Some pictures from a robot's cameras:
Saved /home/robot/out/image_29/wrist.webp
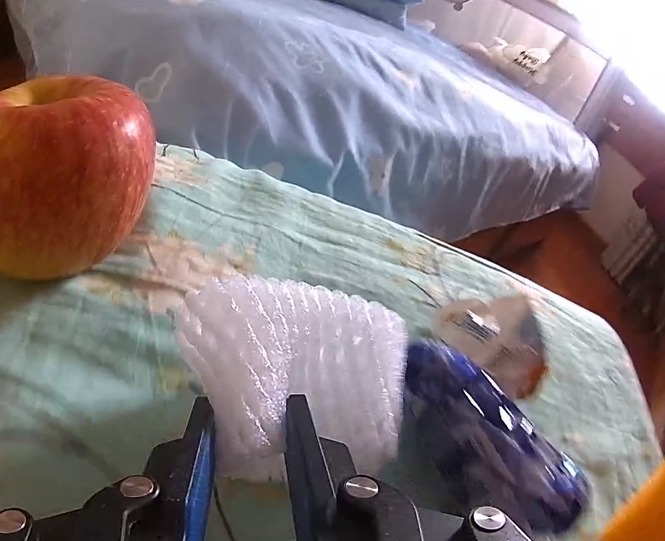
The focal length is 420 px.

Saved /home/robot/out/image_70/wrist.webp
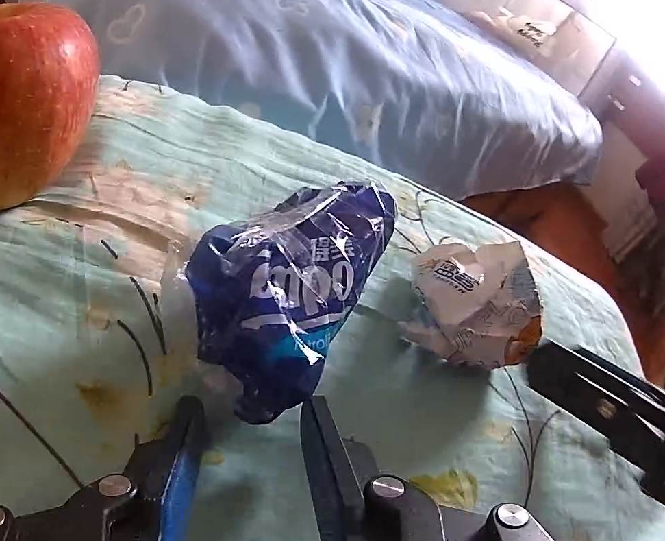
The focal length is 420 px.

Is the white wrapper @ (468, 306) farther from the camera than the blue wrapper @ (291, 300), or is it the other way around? the white wrapper
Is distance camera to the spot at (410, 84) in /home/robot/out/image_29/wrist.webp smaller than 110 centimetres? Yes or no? yes
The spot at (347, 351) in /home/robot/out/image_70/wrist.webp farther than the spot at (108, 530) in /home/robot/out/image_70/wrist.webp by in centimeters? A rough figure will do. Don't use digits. ten centimetres
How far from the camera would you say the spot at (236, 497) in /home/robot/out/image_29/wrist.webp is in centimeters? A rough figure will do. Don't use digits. twelve centimetres
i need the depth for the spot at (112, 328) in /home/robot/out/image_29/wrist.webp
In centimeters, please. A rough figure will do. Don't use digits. fifteen centimetres
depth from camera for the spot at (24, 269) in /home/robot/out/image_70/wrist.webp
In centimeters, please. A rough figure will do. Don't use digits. twelve centimetres
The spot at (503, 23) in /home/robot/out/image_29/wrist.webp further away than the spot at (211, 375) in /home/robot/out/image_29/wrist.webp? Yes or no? yes
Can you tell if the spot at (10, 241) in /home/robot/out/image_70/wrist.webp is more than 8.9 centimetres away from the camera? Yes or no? yes
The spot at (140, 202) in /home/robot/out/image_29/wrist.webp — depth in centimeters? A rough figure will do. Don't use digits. fifteen centimetres
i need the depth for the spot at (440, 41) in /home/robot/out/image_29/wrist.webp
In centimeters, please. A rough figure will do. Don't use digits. one hundred seventy-two centimetres
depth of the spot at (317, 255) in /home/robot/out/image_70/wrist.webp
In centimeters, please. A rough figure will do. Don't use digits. eleven centimetres
